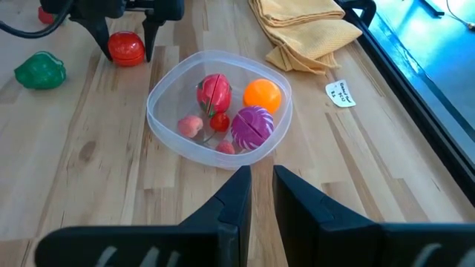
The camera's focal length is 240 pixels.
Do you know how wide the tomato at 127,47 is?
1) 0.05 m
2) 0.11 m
1) 0.05 m
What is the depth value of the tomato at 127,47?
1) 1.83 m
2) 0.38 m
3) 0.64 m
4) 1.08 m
2) 0.38 m
